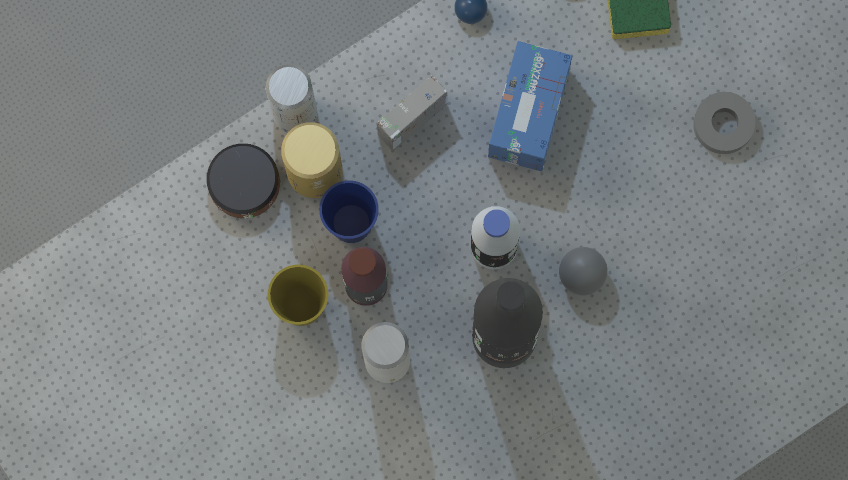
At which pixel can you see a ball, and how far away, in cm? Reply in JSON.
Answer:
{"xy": [583, 271], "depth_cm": 302.3}

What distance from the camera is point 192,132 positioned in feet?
13.220

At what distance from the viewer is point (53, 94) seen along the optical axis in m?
4.042

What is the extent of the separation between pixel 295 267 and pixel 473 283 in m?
0.220

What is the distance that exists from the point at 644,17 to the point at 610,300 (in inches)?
13.36

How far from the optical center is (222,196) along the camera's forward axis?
3.064 metres

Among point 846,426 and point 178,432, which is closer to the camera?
point 178,432

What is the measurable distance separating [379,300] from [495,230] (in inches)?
8.11

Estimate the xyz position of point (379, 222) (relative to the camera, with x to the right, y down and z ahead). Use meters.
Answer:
(-0.053, -0.021, 3.093)

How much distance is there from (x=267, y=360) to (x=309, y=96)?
0.319m

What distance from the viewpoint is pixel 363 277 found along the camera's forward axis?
9.653 feet

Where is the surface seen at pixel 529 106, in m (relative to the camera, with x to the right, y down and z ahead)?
(0.123, -0.155, 3.042)

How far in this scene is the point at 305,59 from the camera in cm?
404.9

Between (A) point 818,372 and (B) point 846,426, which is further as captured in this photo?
(B) point 846,426

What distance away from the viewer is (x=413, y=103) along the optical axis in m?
3.049

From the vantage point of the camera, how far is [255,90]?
159.08 inches

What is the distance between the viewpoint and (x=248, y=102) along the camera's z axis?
4.037 metres
